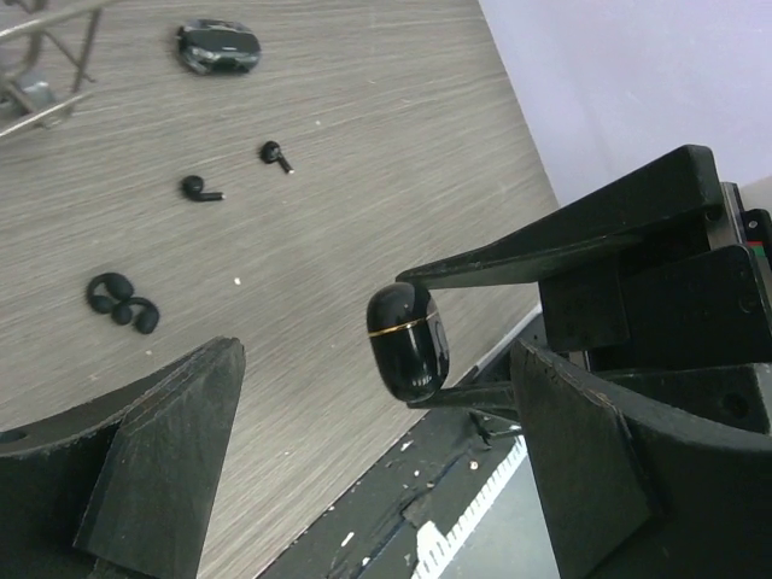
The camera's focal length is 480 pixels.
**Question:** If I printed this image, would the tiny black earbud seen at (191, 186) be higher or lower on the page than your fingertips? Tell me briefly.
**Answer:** In the image, the tiny black earbud seen at (191, 186) appears higher than the fingertips.

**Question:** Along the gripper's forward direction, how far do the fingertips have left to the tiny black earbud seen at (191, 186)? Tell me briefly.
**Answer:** 193 millimetres more.

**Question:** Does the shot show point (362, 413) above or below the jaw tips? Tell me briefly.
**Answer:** Point (362, 413) appears below the jaw tips in the shot.

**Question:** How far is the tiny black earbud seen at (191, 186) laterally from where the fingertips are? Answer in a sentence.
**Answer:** That's 135 millimetres left.

